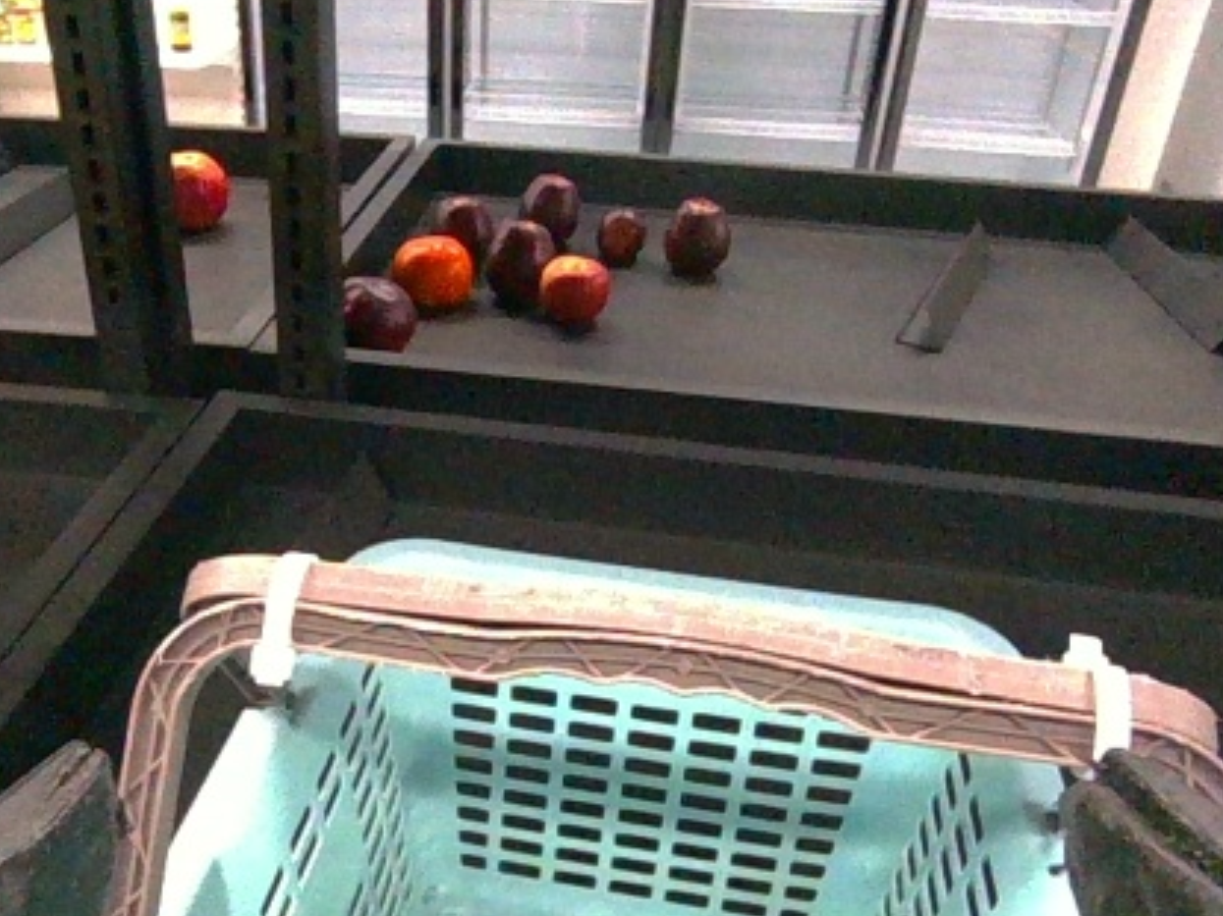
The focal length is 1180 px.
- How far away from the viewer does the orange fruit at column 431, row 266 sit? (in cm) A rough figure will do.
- Its depth is about 125 cm.
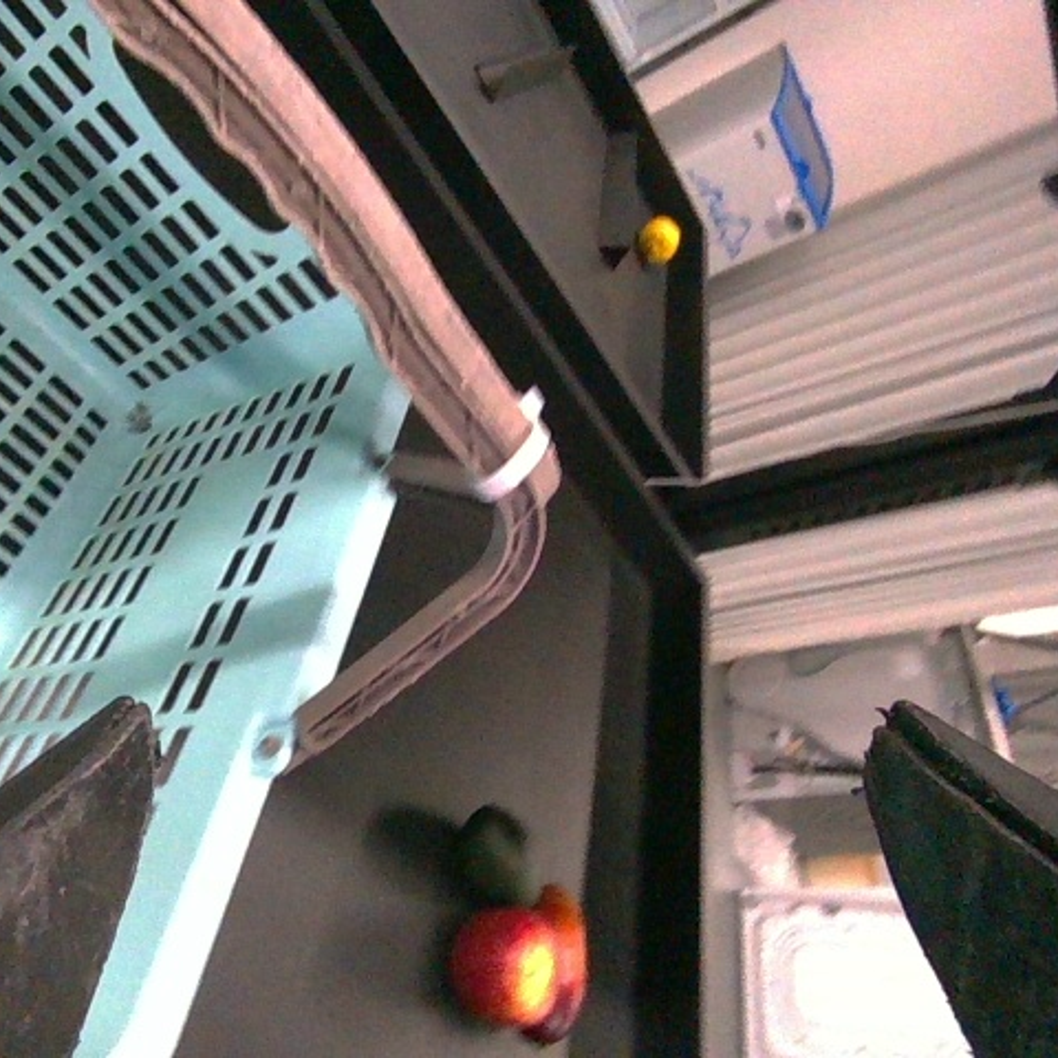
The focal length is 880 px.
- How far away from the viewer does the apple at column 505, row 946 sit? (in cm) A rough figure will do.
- Its depth is about 61 cm.
